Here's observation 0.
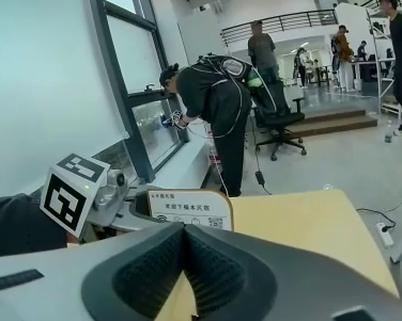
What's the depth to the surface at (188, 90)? Close to 1045mm.
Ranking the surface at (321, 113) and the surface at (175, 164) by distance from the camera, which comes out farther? The surface at (321, 113) sits farther back.
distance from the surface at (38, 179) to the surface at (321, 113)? Roughly 3334mm.
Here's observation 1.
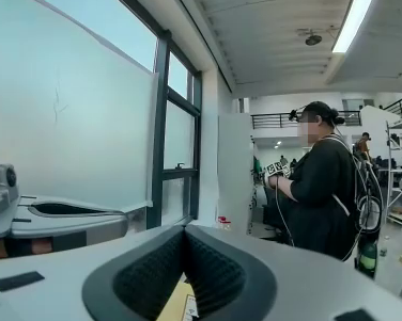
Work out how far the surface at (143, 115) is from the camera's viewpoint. The depth is 1284mm.
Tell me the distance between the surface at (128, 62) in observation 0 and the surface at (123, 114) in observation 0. Best guess: 537mm.
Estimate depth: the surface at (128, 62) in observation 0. Estimated at 1164mm.
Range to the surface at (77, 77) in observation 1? Close to 712mm.
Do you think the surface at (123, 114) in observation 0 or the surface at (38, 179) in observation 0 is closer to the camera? It looks like the surface at (38, 179) in observation 0 is nearer.
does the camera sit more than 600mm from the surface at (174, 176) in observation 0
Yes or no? Yes
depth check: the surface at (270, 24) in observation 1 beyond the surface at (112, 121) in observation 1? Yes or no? Yes
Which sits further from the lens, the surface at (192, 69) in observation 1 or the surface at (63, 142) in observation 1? I'd go with the surface at (192, 69) in observation 1.
